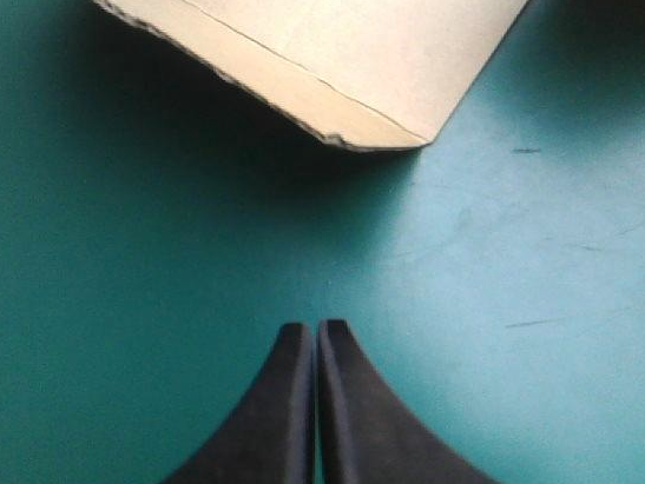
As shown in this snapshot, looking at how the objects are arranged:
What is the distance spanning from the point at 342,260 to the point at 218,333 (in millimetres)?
52

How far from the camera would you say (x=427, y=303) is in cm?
20.6

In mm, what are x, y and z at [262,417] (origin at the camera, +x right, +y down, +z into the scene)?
(-8, 24, 82)

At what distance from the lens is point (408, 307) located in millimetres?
206

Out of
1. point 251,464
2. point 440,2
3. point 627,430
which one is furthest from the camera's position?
point 440,2

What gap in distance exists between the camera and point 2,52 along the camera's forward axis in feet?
0.83

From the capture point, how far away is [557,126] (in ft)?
0.70

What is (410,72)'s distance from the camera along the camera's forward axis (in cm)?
22.5

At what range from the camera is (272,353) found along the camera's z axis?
102 millimetres

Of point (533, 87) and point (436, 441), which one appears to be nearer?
point (436, 441)

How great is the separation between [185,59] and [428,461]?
20.8 cm

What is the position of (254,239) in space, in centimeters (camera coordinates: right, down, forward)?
(-2.6, -0.1, 21.9)

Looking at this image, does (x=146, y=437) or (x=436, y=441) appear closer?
(x=436, y=441)

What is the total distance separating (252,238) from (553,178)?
111 mm

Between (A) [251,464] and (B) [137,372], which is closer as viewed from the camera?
(A) [251,464]

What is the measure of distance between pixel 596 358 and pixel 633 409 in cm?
1.8

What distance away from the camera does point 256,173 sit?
225 millimetres

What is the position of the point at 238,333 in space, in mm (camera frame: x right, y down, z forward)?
(-30, 33, 212)

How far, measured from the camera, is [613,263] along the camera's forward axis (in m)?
0.20

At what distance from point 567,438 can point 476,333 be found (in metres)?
0.04

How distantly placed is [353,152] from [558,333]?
95mm

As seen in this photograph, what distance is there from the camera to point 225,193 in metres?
0.22

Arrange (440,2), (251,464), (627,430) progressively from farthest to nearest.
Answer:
(440,2), (627,430), (251,464)
